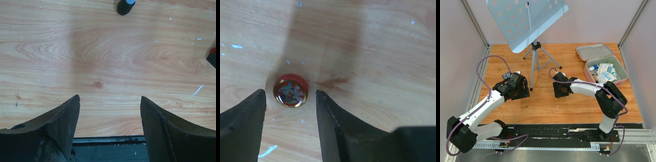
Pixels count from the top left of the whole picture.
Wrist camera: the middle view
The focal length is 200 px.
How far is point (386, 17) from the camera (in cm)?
11.9
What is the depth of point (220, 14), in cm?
13.3
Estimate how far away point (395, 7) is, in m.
0.12
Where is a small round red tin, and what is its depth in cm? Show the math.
Pixel: (290, 90)
Edge pixels: (273, 90), (308, 90)
Size in the image = 308 - 273 = 35 px
Physical size ≈ 2.6 cm
Distance = focal length · physical size / size in the image = 200 · 2.6 / 35 = 14.9 cm
